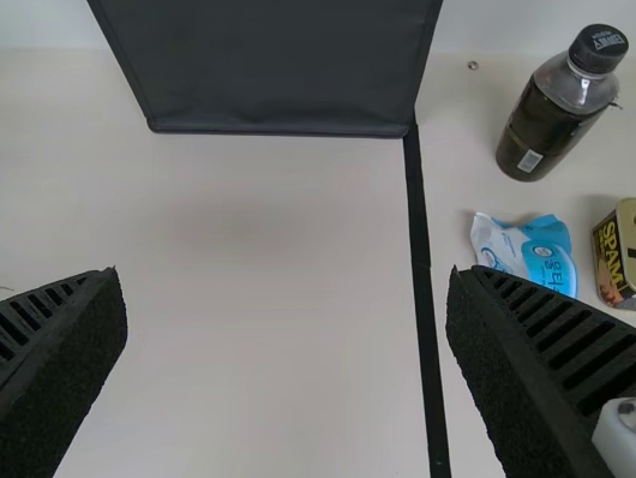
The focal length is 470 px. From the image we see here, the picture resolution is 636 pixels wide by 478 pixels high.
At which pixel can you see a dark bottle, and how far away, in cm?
[553, 119], 42.4 cm

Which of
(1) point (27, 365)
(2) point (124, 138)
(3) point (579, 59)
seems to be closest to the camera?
(1) point (27, 365)

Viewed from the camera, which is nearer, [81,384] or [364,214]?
[81,384]

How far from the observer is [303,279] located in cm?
46.2

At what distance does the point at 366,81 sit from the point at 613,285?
12.01 inches

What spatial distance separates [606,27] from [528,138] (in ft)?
0.364

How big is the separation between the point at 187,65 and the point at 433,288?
32.2 centimetres

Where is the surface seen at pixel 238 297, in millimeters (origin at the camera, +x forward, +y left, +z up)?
(453, 77, -56)

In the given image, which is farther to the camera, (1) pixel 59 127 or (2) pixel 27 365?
(1) pixel 59 127

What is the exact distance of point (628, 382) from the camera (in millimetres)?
73

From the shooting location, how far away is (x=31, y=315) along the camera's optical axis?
0.089 m

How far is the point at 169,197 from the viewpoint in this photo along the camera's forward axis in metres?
0.501

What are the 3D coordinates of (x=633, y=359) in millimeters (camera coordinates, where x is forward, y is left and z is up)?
(74, -50, -19)

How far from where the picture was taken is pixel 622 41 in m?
0.377

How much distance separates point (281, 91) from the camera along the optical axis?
0.485m

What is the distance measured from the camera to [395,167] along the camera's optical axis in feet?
1.709

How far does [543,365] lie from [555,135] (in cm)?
41.9

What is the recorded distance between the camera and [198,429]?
0.400m
